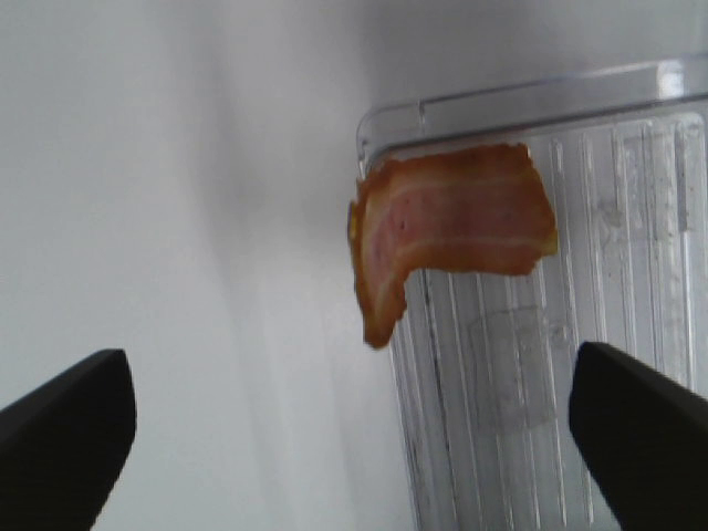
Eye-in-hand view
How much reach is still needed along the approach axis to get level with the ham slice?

Roughly 4.0 in.

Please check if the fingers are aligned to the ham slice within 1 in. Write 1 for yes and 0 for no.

0

